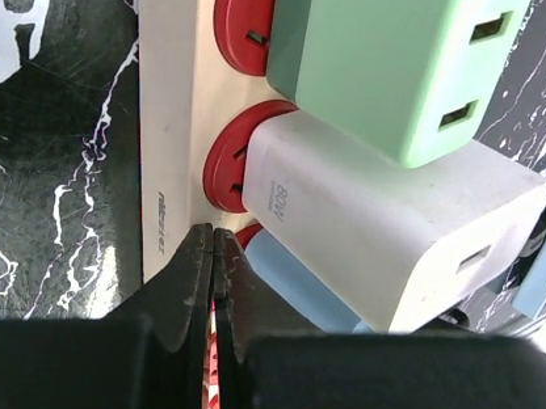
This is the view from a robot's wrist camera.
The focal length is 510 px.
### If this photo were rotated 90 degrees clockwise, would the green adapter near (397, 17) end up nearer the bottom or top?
bottom

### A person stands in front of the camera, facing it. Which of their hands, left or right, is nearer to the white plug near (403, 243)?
left

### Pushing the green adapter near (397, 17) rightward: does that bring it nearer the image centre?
no

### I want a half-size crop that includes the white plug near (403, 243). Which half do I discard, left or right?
left

